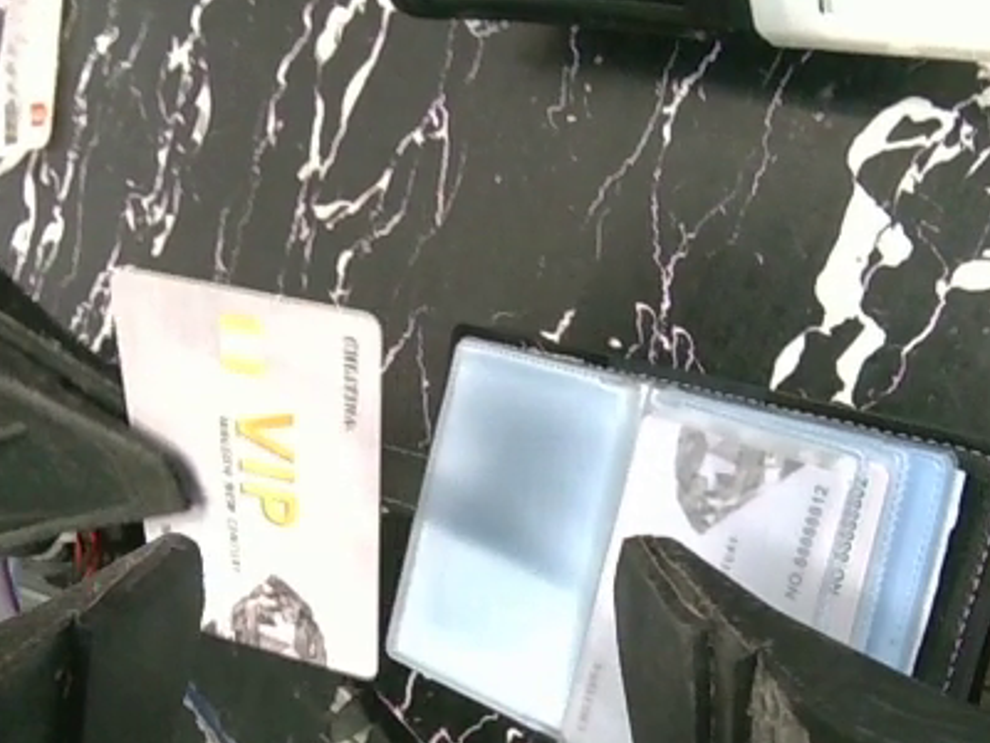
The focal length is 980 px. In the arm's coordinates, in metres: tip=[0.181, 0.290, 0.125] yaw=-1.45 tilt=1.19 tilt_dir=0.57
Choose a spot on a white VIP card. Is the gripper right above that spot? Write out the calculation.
White VIP card: at (256, 385)
Where the gripper would land: (734, 552)
Error right in the picture ≈ -0.039 m
Error up in the picture ≈ 0.030 m
Picture right, in the arm's axes = (cos(yaw), sin(yaw)) = (cos(-1.45), sin(-1.45)) = (0.121, -0.993)
Picture up, in the arm's axes = (-sin(yaw), cos(yaw)) = (0.993, 0.121)
Move = error right * picture right + error up * picture up = -0.039 * (0.121, -0.993) + 0.030 * (0.993, 0.121) = (0.025, 0.042) m
Target = tip + move = (0.181, 0.290) + (0.025, 0.042) = (0.206, 0.332) m
Length of the move = sqrt(0.025^2 + 0.042^2) = 0.049 m
Lined up (within 0.02 m)? 0.049 >= 0.02, so no
